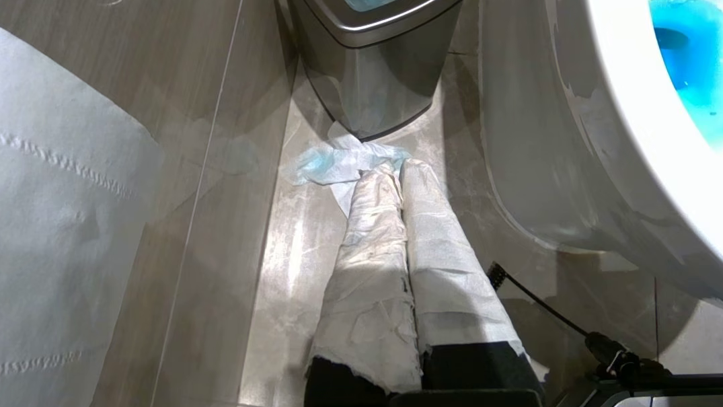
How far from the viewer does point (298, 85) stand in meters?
0.785

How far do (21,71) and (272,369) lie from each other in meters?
0.618

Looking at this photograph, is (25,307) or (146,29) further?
(146,29)

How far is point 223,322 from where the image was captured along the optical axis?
0.543 m

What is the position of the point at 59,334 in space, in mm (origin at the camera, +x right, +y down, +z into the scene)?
(-93, 40, 134)

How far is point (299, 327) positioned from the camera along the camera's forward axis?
66.5 cm

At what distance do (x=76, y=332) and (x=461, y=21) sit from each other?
0.872 m

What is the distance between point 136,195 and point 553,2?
1.230ft

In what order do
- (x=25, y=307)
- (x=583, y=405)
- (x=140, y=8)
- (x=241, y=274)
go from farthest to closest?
(x=241, y=274), (x=583, y=405), (x=140, y=8), (x=25, y=307)

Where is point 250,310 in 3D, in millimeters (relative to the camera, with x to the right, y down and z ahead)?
(-164, 159, 656)

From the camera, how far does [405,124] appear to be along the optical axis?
78.8 cm

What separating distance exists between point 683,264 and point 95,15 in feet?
1.363

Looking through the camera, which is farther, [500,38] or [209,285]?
[500,38]

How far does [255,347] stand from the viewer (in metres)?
0.655

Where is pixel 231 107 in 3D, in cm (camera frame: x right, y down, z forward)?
(-14.6, -10.9, 49.5)

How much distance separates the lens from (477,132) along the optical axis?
793 mm

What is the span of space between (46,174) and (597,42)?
0.341 metres

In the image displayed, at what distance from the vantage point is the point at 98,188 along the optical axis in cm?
14.3

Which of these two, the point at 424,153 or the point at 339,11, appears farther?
the point at 424,153

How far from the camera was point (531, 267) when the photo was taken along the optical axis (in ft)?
2.397

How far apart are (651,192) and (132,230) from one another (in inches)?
12.15

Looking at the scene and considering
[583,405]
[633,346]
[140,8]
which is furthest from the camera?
[633,346]

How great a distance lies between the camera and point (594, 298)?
2.359ft
